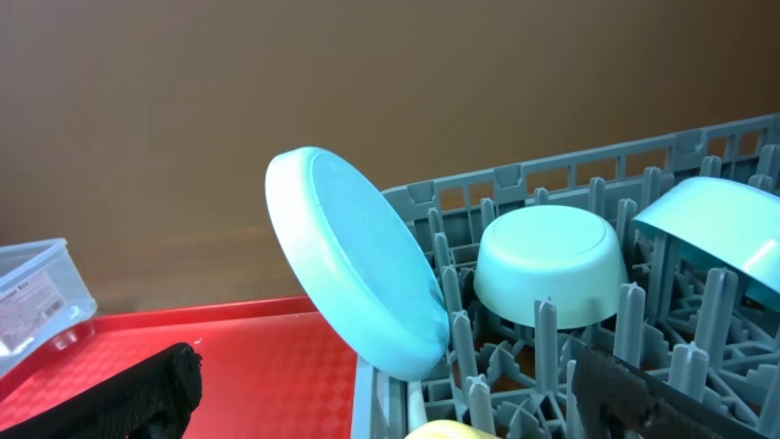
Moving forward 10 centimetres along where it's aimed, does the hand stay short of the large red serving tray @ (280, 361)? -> Yes.
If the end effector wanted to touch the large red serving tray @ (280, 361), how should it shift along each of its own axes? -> 10.1 centimetres to the left, 20.6 centimetres down and 20.9 centimetres forward.
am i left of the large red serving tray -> No.
